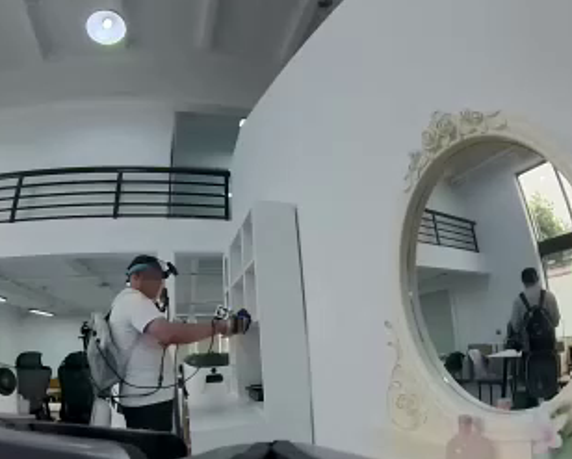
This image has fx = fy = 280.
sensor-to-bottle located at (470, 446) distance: 0.37 m.
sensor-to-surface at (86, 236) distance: 3.17 m.
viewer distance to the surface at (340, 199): 1.10 m.
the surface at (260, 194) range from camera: 2.41 m.
